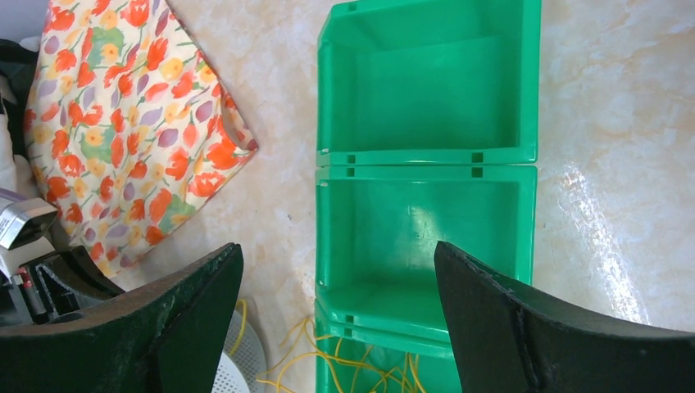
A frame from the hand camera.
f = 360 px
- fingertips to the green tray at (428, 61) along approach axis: 21.7 cm
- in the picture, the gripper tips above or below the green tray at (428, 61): Below
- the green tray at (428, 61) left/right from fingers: Right by 7.6 cm
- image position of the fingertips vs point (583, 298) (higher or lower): Higher
